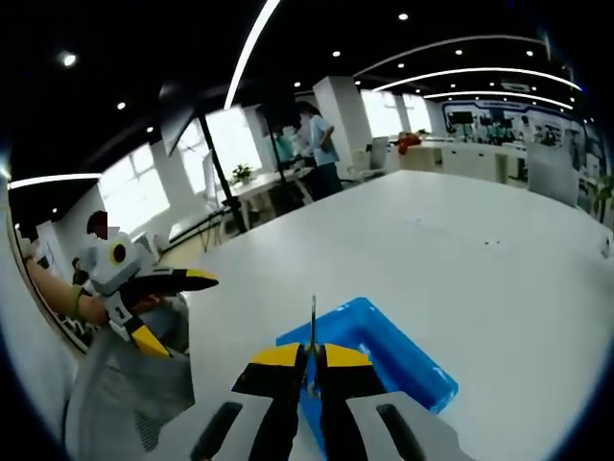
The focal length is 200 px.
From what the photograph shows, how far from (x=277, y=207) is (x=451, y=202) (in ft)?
7.584

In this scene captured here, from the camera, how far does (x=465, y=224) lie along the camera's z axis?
0.394 m

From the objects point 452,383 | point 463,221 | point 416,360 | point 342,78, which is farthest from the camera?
point 342,78

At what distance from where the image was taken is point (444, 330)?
204 millimetres

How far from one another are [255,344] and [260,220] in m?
2.621

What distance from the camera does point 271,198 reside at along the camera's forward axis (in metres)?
2.764

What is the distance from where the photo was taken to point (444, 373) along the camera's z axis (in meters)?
0.120

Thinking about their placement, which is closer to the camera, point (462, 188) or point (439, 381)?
point (439, 381)

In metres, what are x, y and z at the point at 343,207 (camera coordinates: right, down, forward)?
(0.120, -0.132, 0.695)

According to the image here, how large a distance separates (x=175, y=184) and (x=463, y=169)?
4.613m

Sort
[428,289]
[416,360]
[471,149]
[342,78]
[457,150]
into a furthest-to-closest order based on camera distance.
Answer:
[342,78] > [457,150] > [471,149] > [428,289] > [416,360]

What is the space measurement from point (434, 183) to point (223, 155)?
3.815 metres

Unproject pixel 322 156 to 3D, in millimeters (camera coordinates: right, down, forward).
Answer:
(142, -961, 2021)

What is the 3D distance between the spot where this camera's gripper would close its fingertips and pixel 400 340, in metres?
0.105

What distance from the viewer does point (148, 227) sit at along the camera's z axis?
3.071 m

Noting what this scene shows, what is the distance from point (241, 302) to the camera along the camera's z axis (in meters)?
0.379

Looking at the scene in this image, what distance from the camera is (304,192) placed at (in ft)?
7.236

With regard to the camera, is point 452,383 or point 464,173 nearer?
point 452,383

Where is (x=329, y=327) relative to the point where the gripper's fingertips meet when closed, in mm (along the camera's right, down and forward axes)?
(20, 37, 106)

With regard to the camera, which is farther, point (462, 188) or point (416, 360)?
point (462, 188)

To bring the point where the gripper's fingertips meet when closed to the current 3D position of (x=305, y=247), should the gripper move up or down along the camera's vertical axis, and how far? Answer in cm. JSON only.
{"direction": "up", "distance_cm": 5.8}

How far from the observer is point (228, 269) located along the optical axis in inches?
20.35

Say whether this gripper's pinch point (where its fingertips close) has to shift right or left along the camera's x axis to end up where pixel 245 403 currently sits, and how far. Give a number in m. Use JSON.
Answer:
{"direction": "left", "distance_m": 0.024}

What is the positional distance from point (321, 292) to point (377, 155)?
1987mm

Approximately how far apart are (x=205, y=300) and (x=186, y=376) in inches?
8.18

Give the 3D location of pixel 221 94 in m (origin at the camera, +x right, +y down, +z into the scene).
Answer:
(-1.618, -2.767, 2.681)

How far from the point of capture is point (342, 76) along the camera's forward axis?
2.785m
